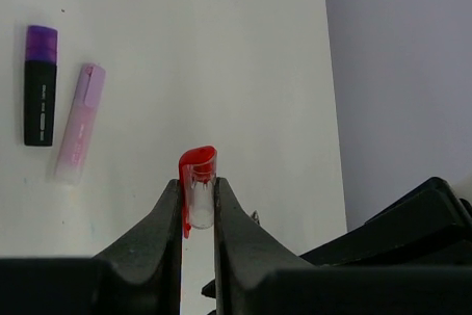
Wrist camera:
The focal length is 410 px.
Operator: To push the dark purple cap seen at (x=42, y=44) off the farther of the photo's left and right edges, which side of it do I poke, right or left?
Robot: Left
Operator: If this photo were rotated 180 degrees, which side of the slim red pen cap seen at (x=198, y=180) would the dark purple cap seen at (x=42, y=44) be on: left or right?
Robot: Right
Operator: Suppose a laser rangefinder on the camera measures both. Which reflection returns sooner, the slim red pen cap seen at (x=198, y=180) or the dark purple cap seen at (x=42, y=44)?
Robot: The slim red pen cap
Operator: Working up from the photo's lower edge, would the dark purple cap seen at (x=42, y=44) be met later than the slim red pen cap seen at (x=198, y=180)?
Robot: Yes
